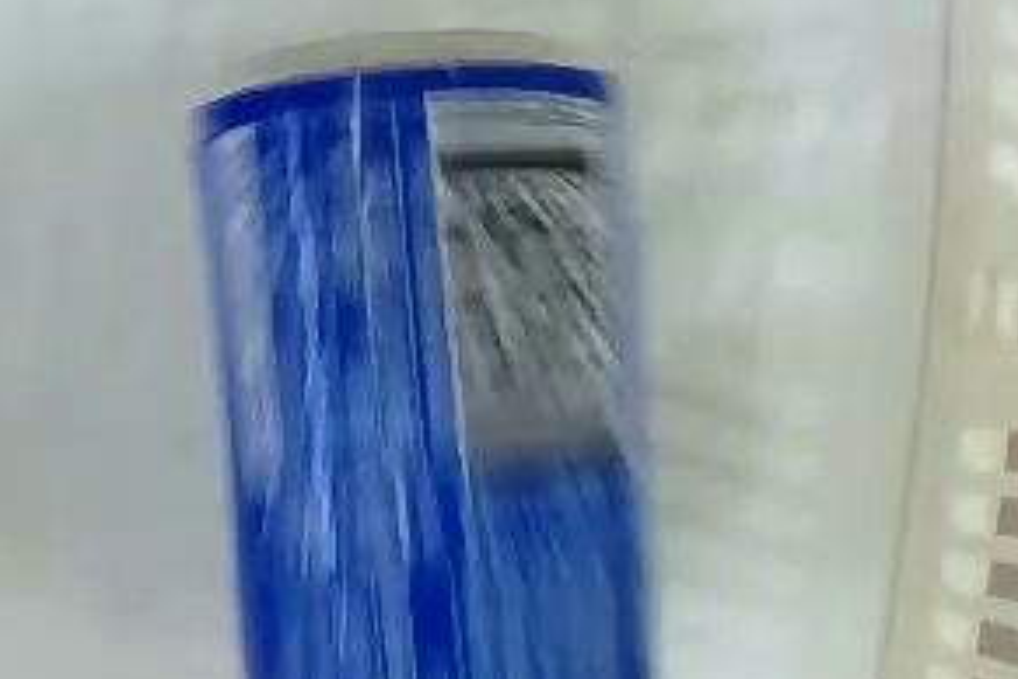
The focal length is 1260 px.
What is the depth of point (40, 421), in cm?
21.0
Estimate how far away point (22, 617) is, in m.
0.22
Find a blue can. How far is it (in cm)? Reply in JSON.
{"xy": [418, 225], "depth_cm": 12.3}
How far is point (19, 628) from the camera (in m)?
0.22
